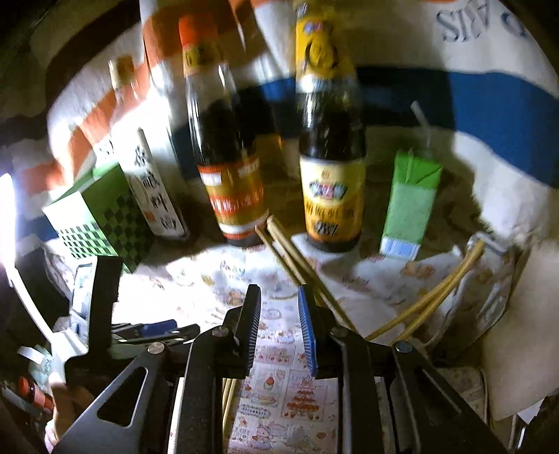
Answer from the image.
- the depth at the spot at pixel <245, 416>?
- Maybe 7.9 inches.
- The green drink carton @ <408, 209> vs the spot at pixel <197, 268>, which is nearer the lens?
- It's the green drink carton @ <408, 209>.
- I want to know how far the green drink carton @ <408, 209> is from the white-labelled bottle @ <153, 195>.
- It's about 10.3 inches.
- What distance separates the spot at pixel <240, 187> from the camera?
- Roughly 7.9 inches from the viewpoint.
- Could you figure out which of the spot at pixel <387, 98> and the white-labelled bottle @ <153, 195> is farther away?
- That would be the white-labelled bottle @ <153, 195>.
- Which is farther from the spot the photo was taken from, the spot at pixel <360, 315> or the spot at pixel <119, 345>?
- The spot at pixel <360, 315> lies farther out.
- how far away is the spot at pixel <119, 345> from the green checkered box @ <97, 219>
- Around 5.6 inches, point to point.
